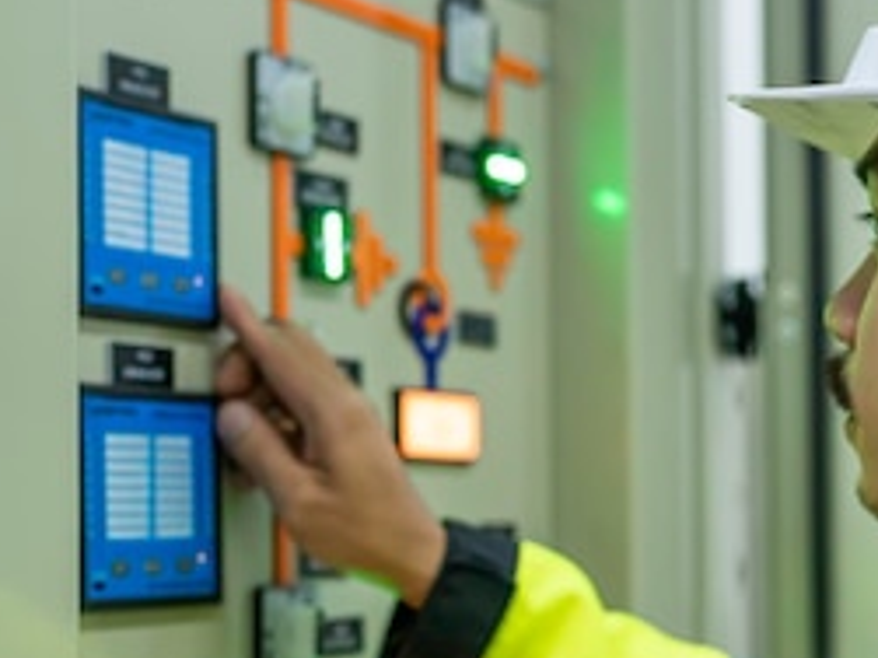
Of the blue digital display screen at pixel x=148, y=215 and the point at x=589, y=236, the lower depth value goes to the blue digital display screen at pixel x=148, y=215.
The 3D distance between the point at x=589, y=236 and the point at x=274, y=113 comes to 1 ft.
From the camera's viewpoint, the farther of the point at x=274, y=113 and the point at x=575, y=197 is the point at x=575, y=197.
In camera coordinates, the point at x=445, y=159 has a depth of 6 ft.
